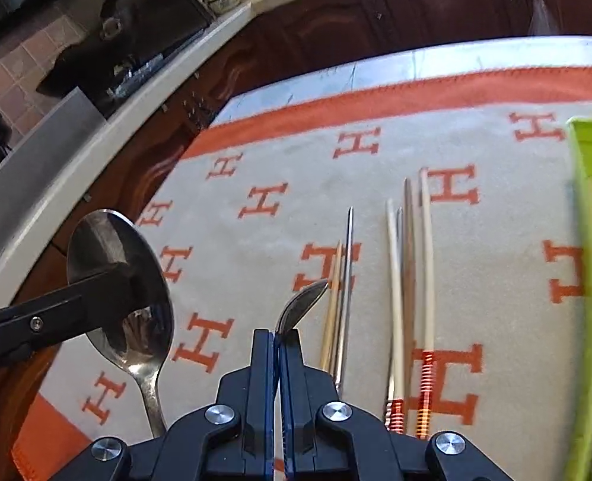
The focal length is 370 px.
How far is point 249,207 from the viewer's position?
35.7 centimetres

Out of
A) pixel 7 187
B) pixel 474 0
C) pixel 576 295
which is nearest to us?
pixel 576 295

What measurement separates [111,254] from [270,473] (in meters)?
0.104

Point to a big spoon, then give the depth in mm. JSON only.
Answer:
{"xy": [104, 242], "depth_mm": 130}

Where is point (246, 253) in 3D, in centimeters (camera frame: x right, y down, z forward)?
(-4.3, 1.1, 31.2)

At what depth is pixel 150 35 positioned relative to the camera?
0.918m

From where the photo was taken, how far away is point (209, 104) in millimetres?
750

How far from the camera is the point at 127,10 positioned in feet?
2.175

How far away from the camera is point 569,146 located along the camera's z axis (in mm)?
227

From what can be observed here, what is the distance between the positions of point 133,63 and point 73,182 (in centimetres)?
49.3

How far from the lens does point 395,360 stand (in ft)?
0.605

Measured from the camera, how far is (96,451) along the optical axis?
58 millimetres

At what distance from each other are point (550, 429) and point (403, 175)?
0.219 meters

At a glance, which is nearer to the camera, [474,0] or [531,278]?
[531,278]

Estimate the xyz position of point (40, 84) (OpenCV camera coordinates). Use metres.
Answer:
(-0.598, -0.381, 0.650)

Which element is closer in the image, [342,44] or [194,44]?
[194,44]

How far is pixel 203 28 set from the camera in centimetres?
88.7

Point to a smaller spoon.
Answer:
(304, 299)

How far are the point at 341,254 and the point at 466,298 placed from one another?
0.322ft
